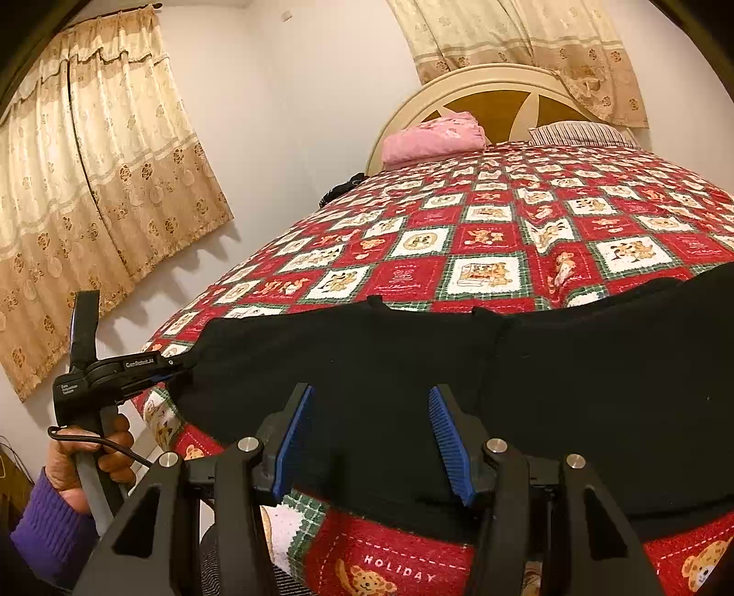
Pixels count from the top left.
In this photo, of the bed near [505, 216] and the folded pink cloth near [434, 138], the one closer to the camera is the bed.
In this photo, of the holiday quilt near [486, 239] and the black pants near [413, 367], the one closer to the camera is the black pants.
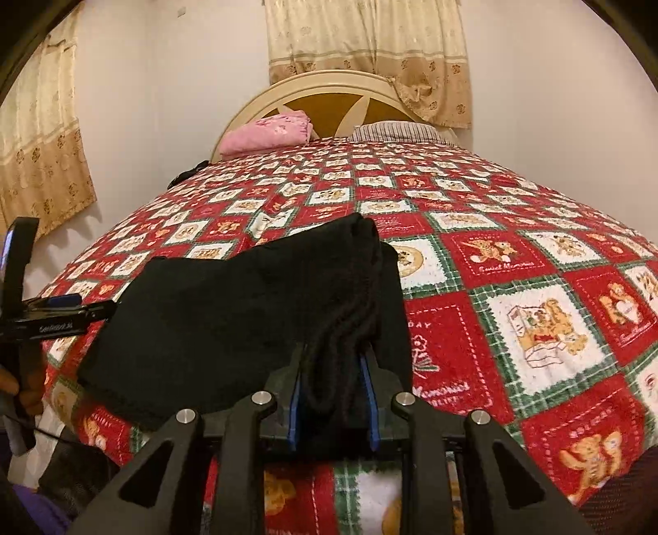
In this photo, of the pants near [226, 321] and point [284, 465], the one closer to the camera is point [284, 465].
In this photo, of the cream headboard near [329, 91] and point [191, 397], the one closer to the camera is point [191, 397].
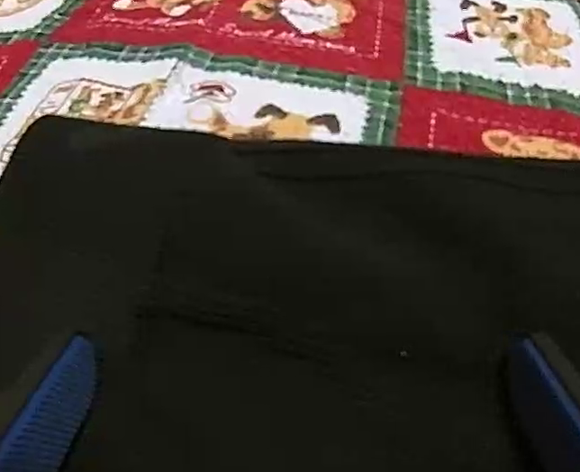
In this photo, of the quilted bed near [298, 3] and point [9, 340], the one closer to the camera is point [9, 340].
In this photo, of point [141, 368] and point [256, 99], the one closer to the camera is point [141, 368].
